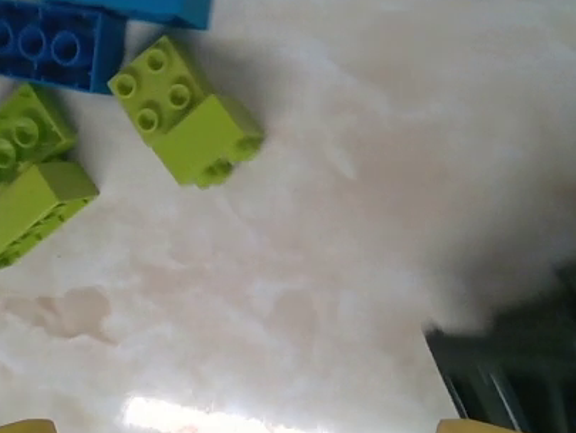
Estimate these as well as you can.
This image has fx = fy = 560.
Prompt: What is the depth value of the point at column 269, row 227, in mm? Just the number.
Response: 235

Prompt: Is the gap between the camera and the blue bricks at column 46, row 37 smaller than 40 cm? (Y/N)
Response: Y

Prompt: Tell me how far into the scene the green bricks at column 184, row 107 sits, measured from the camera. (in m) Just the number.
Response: 0.212

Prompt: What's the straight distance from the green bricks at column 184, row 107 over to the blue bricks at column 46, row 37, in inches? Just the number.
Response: 2.6

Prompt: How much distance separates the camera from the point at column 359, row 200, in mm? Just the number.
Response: 226

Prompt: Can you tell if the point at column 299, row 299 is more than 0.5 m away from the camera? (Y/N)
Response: N

